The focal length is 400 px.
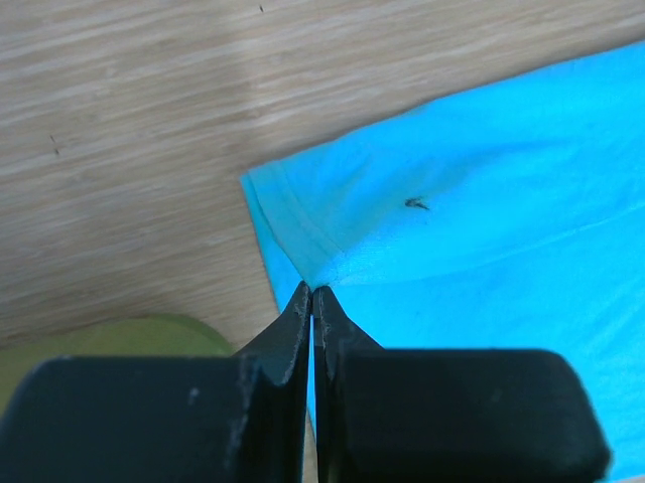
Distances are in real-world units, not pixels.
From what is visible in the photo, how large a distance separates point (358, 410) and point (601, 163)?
29.9cm

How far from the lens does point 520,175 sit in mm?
256

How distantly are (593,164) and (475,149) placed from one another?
83 millimetres

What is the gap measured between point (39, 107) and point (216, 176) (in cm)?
11.0

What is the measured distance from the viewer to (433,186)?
254mm

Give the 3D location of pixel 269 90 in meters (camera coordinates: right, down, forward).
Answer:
(-0.033, -0.094, 0.241)

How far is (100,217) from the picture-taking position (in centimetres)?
24.7

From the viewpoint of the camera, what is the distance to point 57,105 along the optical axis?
0.233 metres

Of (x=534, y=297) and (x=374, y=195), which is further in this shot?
(x=534, y=297)

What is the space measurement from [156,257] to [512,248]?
0.781 feet

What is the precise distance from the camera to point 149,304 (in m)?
0.260

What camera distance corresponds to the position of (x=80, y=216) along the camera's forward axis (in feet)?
0.808

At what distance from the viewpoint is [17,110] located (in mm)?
232

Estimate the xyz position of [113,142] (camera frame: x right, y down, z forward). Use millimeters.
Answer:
(-128, -62, 240)

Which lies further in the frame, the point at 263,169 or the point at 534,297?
the point at 534,297

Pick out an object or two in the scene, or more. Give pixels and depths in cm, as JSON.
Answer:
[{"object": "cloth", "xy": [484, 200], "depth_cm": 25.5}]

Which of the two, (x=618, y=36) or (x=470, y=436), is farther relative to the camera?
(x=618, y=36)

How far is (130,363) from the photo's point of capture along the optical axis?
34mm
